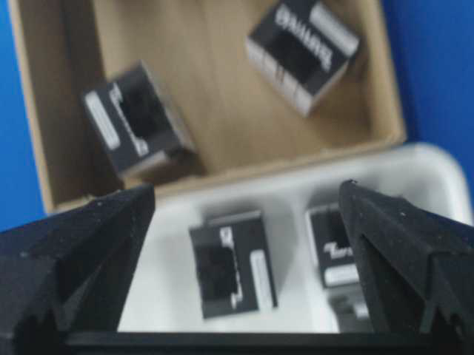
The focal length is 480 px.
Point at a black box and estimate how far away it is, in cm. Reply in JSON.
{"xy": [229, 247], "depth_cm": 29.8}
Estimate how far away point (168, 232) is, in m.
0.355
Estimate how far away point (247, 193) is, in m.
0.320
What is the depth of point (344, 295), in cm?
32.0
